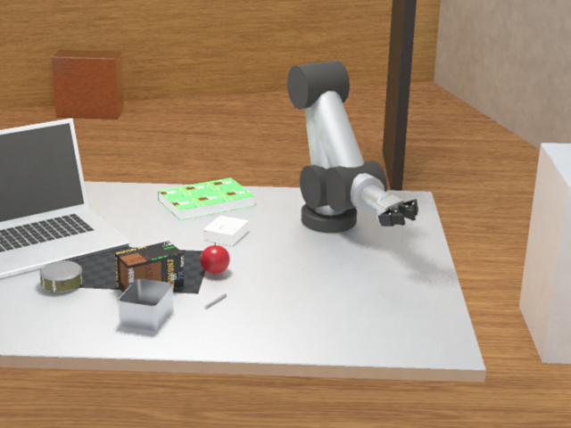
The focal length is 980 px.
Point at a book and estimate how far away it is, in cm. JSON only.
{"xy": [205, 199], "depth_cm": 238.9}
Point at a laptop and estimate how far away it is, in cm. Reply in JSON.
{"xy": [46, 201], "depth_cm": 230.6}
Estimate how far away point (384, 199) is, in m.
2.100
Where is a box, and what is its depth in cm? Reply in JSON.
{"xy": [150, 265], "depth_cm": 196.2}
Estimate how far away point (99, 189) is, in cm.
250.1
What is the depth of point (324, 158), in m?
2.260
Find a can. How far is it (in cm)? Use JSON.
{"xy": [61, 276], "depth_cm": 197.4}
